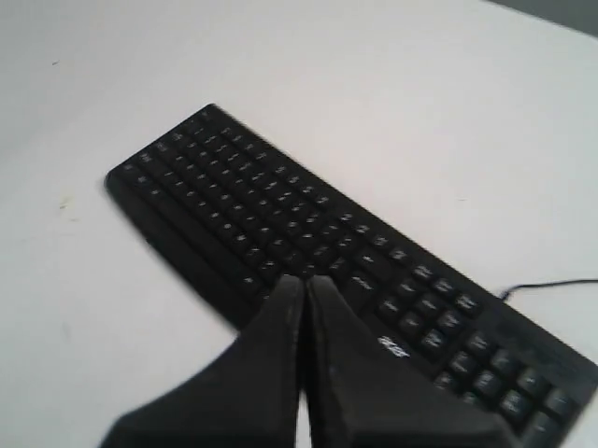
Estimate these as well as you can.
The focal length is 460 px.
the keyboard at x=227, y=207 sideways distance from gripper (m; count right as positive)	-0.062
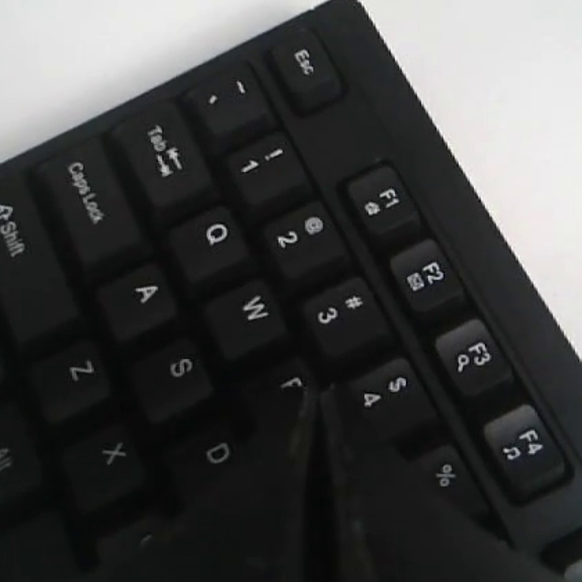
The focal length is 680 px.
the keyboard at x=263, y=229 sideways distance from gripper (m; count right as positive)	-0.011
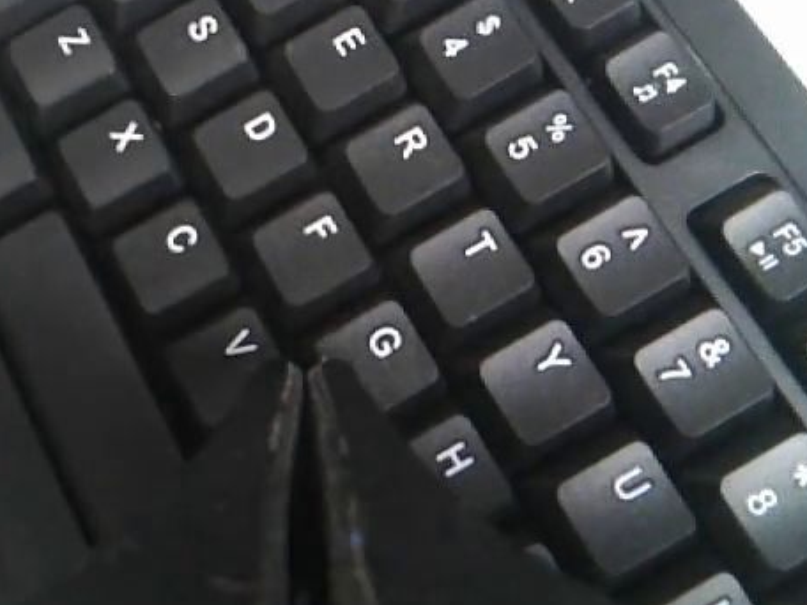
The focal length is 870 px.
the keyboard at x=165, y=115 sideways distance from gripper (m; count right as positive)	-0.021
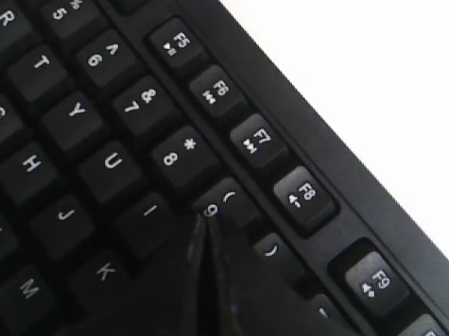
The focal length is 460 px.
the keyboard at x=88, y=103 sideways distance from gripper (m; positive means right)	-0.033
